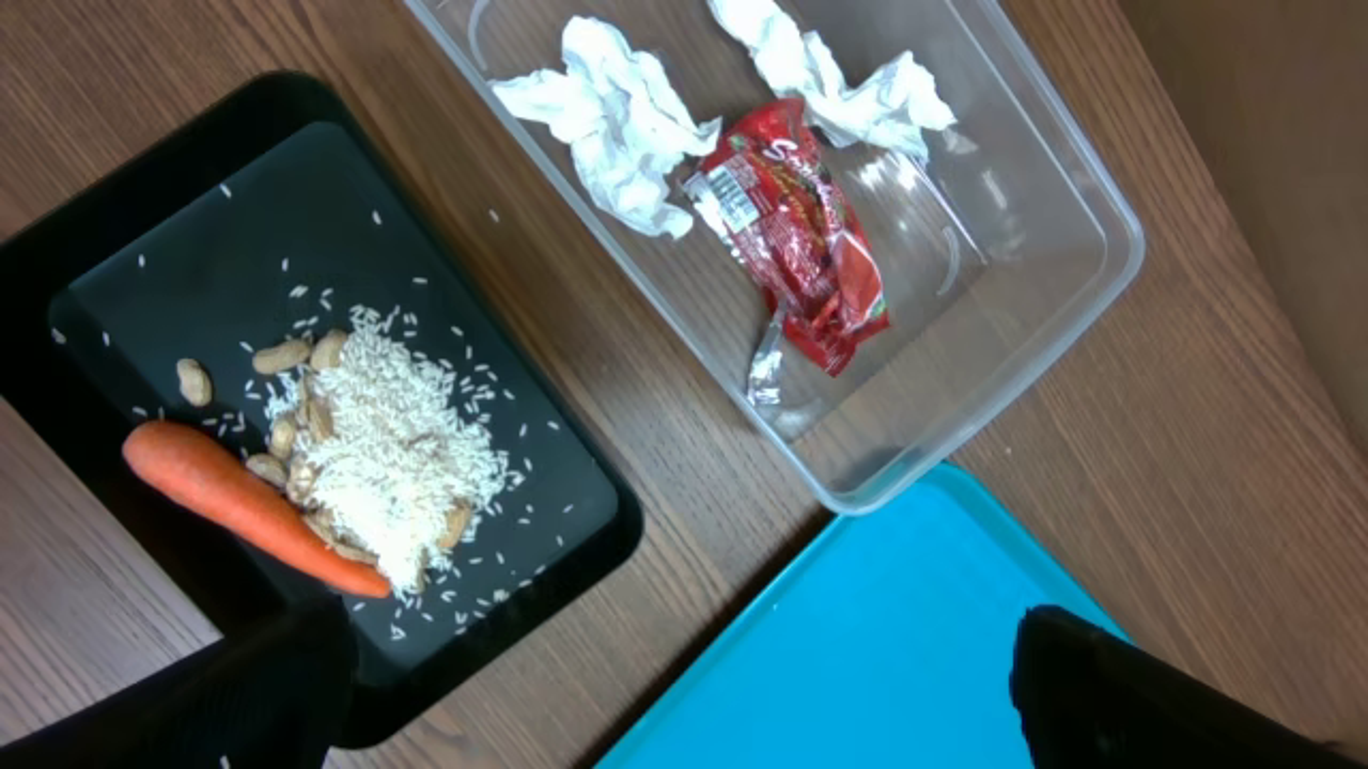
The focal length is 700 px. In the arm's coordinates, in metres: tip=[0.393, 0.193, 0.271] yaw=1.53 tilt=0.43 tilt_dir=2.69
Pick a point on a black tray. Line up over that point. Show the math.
Black tray: at (150, 265)
Where the gripper would land: (593, 414)
Offset right in the image ≈ -0.208 m
Offset up in the image ≈ 0.072 m
Image right, in the arm's axes = (cos(yaw), sin(yaw)) = (cos(1.53), sin(1.53)) = (0.041, 0.999)
Image up, in the arm's axes = (-sin(yaw), cos(yaw)) = (-0.999, 0.041)
Move = offset right * image right + offset up * image up = -0.208 * (0.041, 0.999) + 0.072 * (-0.999, 0.041) = (-0.080, -0.205) m
Goal = tip + move = (0.393, 0.193) + (-0.080, -0.205) = (0.313, -0.012) m
Distance to move = sqrt((-0.080)^2 + (-0.205)^2) = 0.220 m
Lined up already (within 0.02 m)? 0.220 >= 0.02, so no
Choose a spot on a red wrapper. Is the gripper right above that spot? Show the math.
Red wrapper: at (766, 193)
Where the gripper would land: (593, 414)
Offset right in the image ≈ 0.083 m
Offset up in the image ≈ 0.113 m
Image right, in the arm's axes = (cos(yaw), sin(yaw)) = (cos(1.53), sin(1.53)) = (0.041, 0.999)
Image up, in the arm's axes = (-sin(yaw), cos(yaw)) = (-0.999, 0.041)
Move = offset right * image right + offset up * image up = 0.083 * (0.041, 0.999) + 0.113 * (-0.999, 0.041) = (-0.109, 0.088) m
Goal = tip + move = (0.393, 0.193) + (-0.109, 0.088) = (0.284, 0.281) m
Distance to move = sqrt((-0.109)^2 + 0.088^2) = 0.140 m
Lined up (within 0.02 m)? 0.140 >= 0.02, so no
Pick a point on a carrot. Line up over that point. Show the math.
Carrot: at (178, 460)
Where the gripper would land: (593, 414)
Offset right in the image ≈ -0.185 m
Offset up in the image ≈ -0.017 m
Image right, in the arm's axes = (cos(yaw), sin(yaw)) = (cos(1.53), sin(1.53)) = (0.041, 0.999)
Image up, in the arm's axes = (-sin(yaw), cos(yaw)) = (-0.999, 0.041)
Move = offset right * image right + offset up * image up = -0.185 * (0.041, 0.999) + (-0.017) * (-0.999, 0.041) = (0.009, -0.186) m
Goal = tip + move = (0.393, 0.193) + (0.009, -0.186) = (0.402, 0.007) m
Distance to move = sqrt(0.009^2 + (-0.186)^2) = 0.186 m
Lined up already (within 0.02 m)? 0.186 >= 0.02, so no
